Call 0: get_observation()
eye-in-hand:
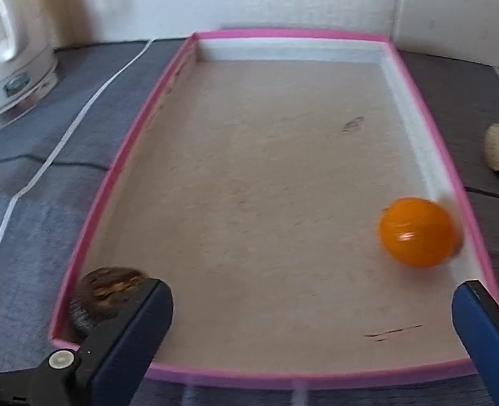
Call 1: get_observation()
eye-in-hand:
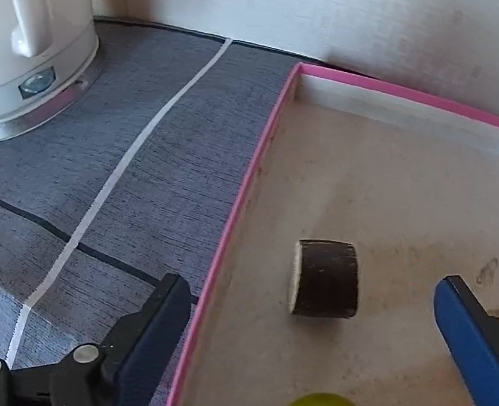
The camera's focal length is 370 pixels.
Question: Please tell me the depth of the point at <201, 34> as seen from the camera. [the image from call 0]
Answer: 12.9 inches

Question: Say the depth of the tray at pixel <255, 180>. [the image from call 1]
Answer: 7.5 inches

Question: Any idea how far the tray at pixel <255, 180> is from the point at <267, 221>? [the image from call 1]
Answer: 0.9 inches

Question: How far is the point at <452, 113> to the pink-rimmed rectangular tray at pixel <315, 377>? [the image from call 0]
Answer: 9.7 inches

